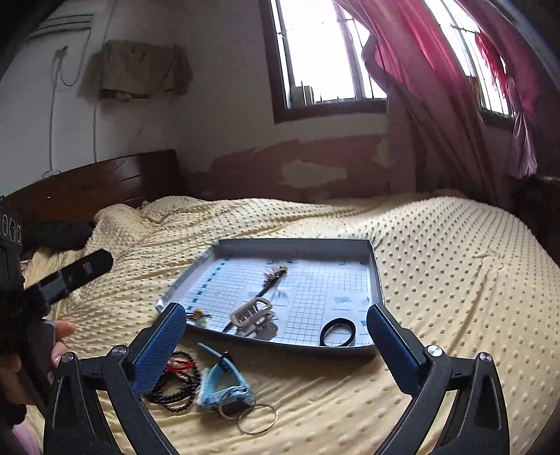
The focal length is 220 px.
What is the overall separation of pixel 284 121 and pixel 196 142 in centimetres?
70.4

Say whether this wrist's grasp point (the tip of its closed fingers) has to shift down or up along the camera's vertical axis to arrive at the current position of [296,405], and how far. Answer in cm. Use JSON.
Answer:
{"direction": "down", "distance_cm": 13.3}

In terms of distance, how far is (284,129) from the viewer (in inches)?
43.55

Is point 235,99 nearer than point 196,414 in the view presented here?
No

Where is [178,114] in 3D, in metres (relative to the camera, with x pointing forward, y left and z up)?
(1.365, 0.780, 1.027)

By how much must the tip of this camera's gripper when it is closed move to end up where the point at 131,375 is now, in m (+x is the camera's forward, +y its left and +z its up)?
(-0.074, 0.055, -0.012)

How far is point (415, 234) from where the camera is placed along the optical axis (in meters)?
0.382

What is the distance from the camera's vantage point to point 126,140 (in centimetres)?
106.9

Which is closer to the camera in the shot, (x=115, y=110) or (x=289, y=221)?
(x=289, y=221)

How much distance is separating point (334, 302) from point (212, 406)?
0.746 feet

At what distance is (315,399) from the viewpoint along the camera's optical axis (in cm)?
18.3

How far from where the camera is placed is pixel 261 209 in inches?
27.28

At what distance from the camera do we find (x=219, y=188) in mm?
1459

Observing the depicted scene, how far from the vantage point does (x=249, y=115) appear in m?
1.154

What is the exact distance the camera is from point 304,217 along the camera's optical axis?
723 mm

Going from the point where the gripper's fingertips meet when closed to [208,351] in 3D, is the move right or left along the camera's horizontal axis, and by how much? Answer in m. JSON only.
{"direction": "left", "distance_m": 0.088}

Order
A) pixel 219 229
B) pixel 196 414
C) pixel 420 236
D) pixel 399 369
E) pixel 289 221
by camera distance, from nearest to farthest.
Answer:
1. pixel 399 369
2. pixel 196 414
3. pixel 420 236
4. pixel 219 229
5. pixel 289 221

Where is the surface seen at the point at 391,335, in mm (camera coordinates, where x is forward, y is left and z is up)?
(79, -50, -40)

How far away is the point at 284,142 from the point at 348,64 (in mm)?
654

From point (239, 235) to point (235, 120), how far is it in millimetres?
996

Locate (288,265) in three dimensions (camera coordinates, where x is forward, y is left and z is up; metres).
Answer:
(0.426, -0.024, -0.042)

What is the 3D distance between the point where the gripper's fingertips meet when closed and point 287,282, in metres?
0.251

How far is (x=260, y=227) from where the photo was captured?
0.635 metres

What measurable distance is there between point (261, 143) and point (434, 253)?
1.139 meters

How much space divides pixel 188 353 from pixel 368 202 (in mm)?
869

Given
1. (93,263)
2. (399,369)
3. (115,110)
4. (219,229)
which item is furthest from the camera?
(115,110)

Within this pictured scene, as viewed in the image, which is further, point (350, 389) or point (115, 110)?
point (115, 110)
